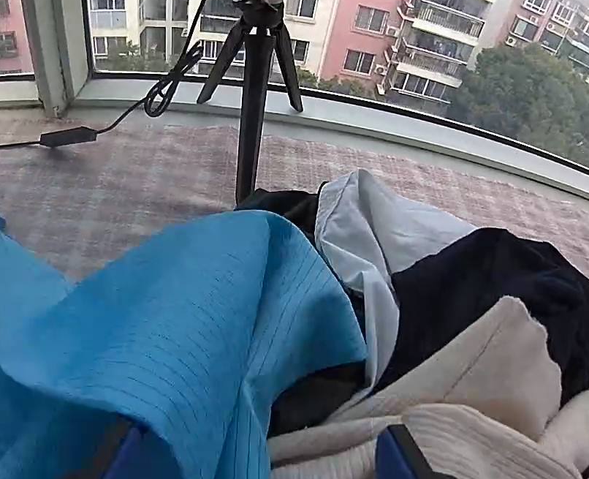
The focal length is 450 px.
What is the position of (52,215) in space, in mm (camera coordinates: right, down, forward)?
(-215, -28, 364)

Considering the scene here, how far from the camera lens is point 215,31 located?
446 millimetres

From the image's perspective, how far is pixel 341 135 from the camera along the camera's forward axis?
1.552 feet

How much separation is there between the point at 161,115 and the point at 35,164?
143 mm

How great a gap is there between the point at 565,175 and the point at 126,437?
586 mm

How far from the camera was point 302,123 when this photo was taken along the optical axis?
476 millimetres

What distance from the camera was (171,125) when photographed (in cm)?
44.9

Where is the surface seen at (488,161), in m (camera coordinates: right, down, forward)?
(0.224, -0.096, 0.485)

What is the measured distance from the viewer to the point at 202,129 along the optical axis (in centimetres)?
44.8

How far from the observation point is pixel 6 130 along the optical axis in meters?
0.445

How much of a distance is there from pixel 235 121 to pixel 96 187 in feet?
0.530

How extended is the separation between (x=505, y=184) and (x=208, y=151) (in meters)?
0.327

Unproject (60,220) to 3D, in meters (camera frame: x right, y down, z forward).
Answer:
(-0.204, -0.023, 0.359)

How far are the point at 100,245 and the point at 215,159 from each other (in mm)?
139

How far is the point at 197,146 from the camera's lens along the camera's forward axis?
429 millimetres

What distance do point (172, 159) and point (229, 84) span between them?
13.1 centimetres

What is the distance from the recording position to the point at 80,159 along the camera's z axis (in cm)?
41.0

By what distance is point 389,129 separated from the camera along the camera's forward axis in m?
0.489
